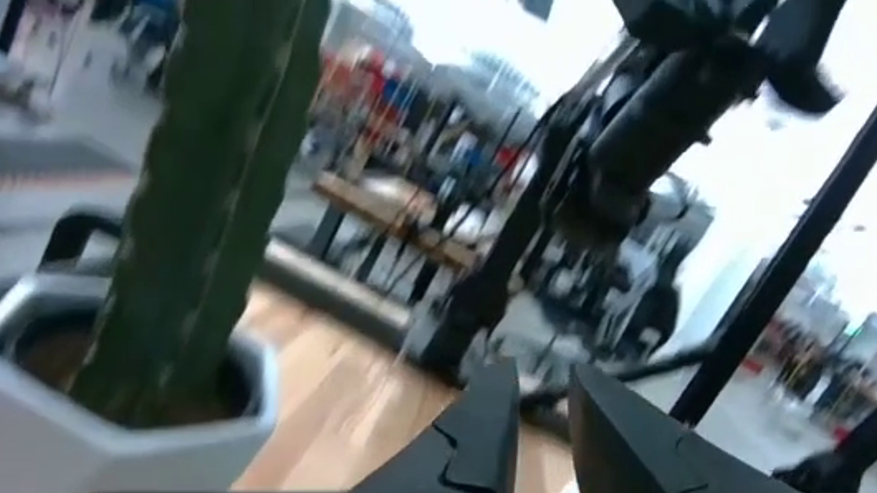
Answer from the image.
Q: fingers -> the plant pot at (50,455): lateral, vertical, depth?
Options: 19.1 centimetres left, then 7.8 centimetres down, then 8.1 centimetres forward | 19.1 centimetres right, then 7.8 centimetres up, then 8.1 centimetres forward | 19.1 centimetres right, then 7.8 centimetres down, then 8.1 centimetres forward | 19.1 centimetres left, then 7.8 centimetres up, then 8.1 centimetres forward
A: 19.1 centimetres left, then 7.8 centimetres down, then 8.1 centimetres forward
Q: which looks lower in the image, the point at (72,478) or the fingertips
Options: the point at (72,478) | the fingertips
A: the point at (72,478)
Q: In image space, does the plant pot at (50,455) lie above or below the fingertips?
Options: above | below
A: below
